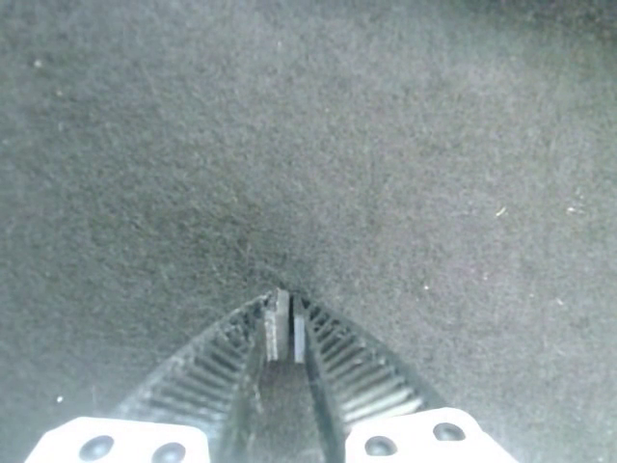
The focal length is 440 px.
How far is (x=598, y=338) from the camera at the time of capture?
12.7 cm

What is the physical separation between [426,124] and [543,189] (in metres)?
0.037

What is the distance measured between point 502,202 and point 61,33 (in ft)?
0.413

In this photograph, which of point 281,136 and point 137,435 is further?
point 281,136

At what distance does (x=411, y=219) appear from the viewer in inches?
4.75

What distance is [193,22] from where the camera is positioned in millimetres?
111

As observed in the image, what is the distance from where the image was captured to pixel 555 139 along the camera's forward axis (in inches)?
4.71

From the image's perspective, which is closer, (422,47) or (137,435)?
(137,435)

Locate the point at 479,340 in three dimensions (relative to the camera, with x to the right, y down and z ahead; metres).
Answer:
(0.051, 0.033, 0.127)

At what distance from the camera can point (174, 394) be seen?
0.329 feet

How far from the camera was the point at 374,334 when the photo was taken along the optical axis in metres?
0.126

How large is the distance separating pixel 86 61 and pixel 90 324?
3.14 inches

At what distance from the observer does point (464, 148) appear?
11.9cm

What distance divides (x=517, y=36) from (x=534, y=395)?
0.332ft

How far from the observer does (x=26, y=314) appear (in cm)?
12.4

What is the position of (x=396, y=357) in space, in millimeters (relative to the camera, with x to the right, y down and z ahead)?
(23, 33, 109)

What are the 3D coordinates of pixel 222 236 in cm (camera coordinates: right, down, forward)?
(-2.5, 0.4, 13.6)

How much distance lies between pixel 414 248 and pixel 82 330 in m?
0.107

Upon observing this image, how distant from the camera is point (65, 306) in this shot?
130mm

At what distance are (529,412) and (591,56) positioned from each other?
10.2 centimetres
